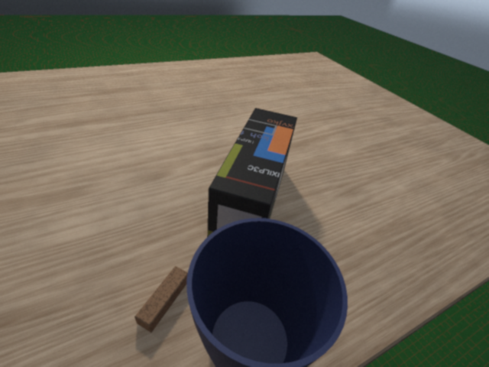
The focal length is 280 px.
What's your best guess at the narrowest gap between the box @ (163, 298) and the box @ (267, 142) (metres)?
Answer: around 0.040 metres
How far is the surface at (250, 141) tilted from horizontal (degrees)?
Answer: around 0°
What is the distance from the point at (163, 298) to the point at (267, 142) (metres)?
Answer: around 0.173 metres
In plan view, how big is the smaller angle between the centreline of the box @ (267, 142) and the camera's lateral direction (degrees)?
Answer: around 74°
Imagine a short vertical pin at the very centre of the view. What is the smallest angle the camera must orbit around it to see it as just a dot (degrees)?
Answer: around 49°
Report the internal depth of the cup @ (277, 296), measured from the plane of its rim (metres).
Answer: around 0.090 metres
